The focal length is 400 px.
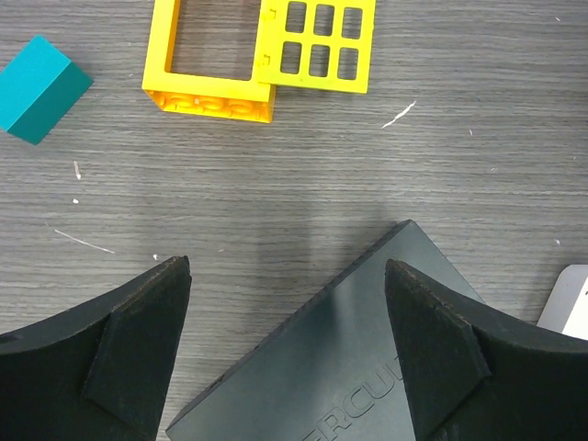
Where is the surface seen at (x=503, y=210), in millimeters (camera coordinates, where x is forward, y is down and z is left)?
(222, -5, -118)

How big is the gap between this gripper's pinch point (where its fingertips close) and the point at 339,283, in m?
0.052

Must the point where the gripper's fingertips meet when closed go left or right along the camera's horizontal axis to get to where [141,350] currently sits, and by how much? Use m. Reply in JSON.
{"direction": "left", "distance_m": 0.037}

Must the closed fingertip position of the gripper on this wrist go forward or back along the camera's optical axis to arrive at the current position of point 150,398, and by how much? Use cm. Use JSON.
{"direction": "back", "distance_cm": 4.0}

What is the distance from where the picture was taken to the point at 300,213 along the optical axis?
222 mm

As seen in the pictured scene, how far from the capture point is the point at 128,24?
233 millimetres

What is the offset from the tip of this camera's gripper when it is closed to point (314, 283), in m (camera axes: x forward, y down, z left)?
(0.068, 0.016, -0.014)

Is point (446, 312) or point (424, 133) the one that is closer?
point (446, 312)

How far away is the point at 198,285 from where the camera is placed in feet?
0.712

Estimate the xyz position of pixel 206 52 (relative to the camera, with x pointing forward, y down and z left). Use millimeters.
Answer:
(231, -98, 51)

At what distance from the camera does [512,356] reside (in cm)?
6.5

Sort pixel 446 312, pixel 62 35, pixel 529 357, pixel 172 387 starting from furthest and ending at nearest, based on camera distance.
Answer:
pixel 62 35 → pixel 172 387 → pixel 446 312 → pixel 529 357

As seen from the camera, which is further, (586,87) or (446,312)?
(586,87)

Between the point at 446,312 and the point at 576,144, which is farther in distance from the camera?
the point at 576,144

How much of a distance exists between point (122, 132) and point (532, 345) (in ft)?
0.729

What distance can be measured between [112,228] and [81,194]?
0.088 feet

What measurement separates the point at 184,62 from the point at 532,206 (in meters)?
0.216

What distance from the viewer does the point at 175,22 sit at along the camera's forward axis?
0.674 feet

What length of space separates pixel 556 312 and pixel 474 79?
137 millimetres

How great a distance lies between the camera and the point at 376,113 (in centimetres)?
22.8

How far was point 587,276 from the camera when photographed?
0.648 feet

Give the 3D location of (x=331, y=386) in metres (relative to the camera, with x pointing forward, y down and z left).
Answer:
(0.188, 0.079, -0.018)

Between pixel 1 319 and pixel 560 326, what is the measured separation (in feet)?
0.969

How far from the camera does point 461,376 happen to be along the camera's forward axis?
0.083 m

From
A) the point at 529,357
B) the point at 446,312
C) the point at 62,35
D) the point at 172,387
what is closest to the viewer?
the point at 529,357

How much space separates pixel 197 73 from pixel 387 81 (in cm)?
11.0

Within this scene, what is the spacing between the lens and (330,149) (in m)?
0.226
